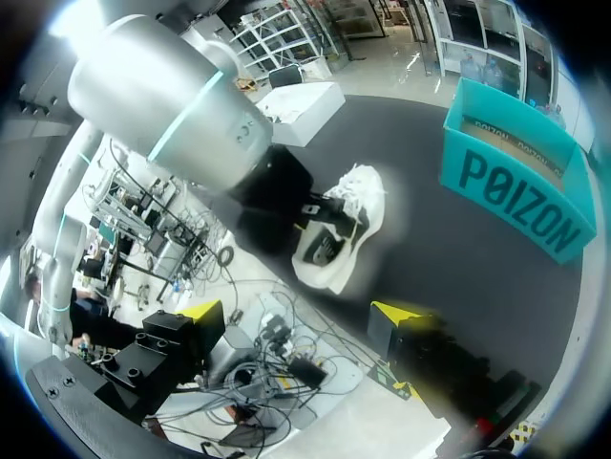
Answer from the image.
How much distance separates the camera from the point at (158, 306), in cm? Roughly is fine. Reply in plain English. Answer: Approximately 192cm.
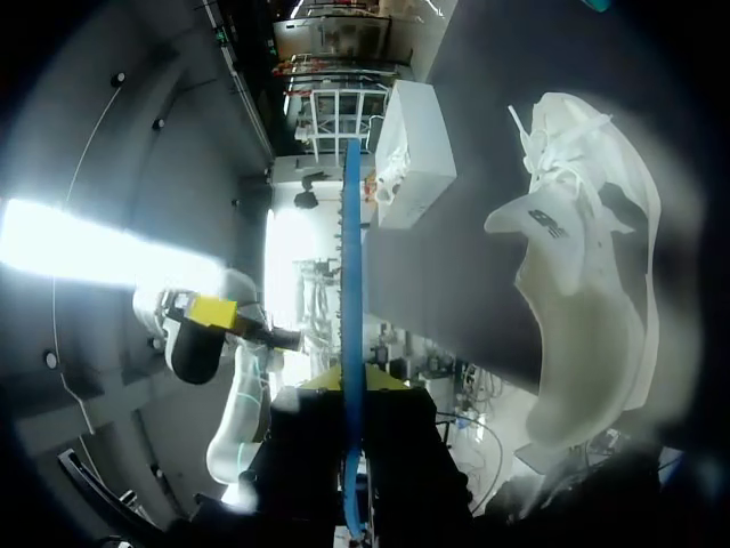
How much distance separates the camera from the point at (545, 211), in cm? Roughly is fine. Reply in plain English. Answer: Approximately 9cm.
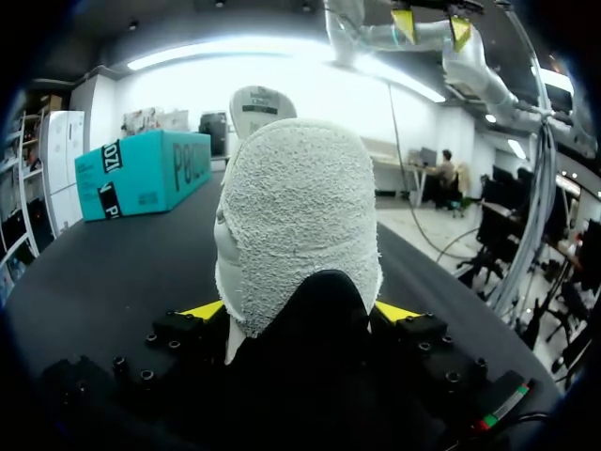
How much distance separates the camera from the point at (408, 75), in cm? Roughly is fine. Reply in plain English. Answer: Approximately 240cm.
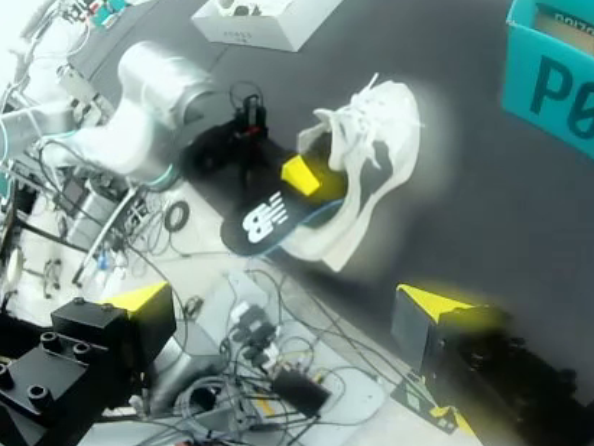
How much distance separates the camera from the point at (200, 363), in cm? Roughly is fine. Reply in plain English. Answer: Approximately 101cm.
